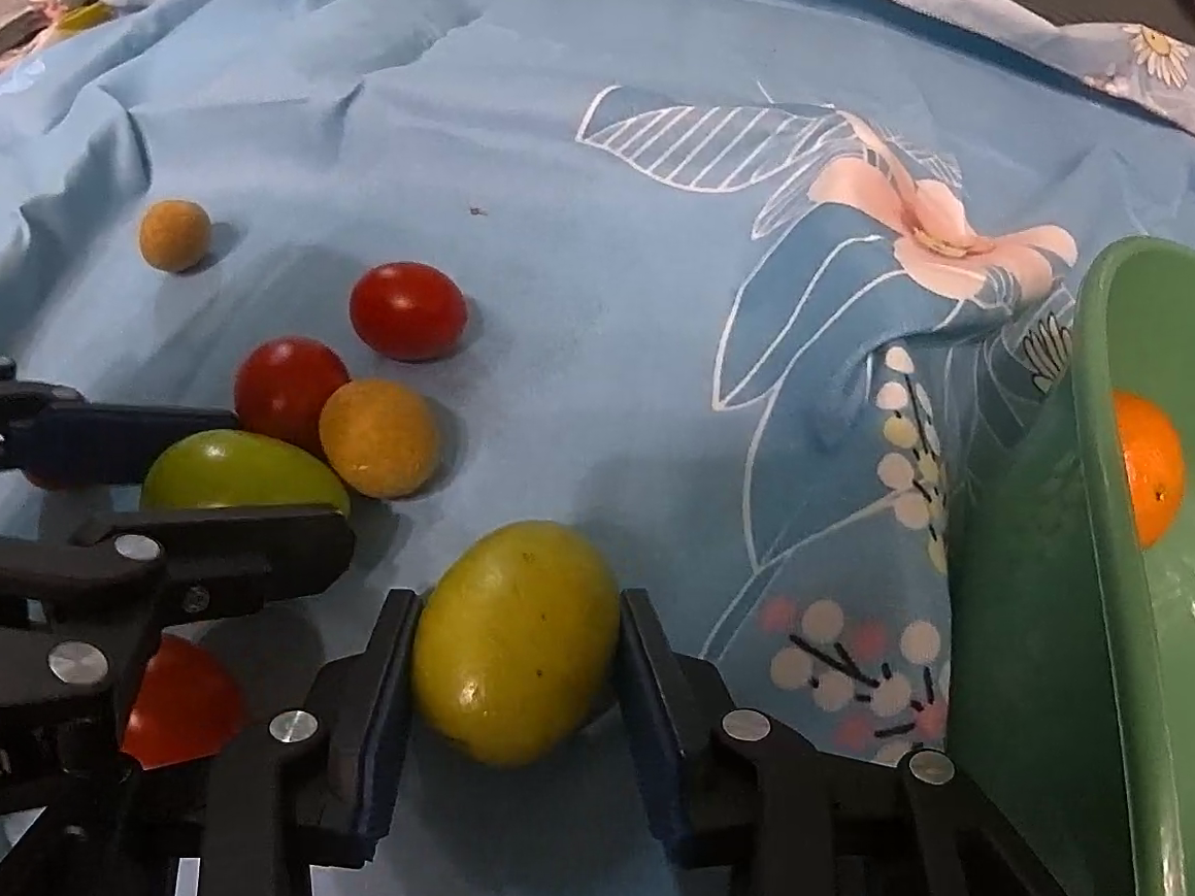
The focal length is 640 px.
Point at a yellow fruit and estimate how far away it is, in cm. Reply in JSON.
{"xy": [515, 656], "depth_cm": 9.2}
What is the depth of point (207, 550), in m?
0.094
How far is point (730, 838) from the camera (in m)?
0.063
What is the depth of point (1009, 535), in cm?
7.8
